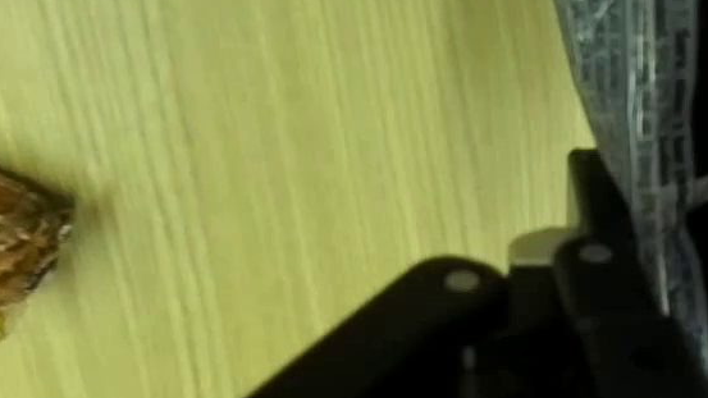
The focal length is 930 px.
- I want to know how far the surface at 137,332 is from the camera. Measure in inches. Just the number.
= 13.2
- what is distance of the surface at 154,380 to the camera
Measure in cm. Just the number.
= 34.4
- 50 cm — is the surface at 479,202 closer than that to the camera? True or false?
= True.
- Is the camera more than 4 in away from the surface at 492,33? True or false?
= True.
